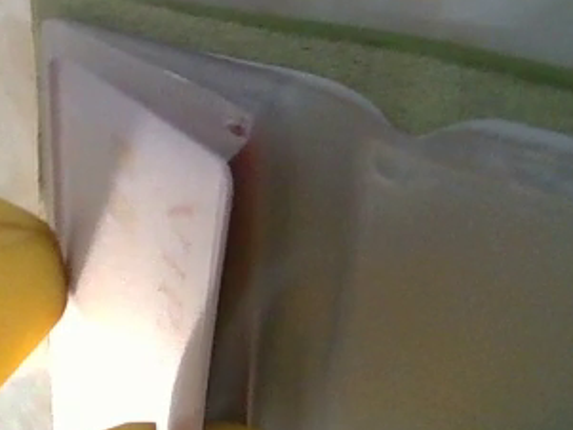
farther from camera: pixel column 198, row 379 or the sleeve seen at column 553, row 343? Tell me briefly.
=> Pixel column 198, row 379, by depth.
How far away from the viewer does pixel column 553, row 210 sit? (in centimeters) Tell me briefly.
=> Close to 7.3 cm.
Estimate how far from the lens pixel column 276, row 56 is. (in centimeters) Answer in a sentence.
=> The depth is 9.1 cm.
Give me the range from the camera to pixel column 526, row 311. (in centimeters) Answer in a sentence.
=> The camera is 7.7 cm from pixel column 526, row 311.
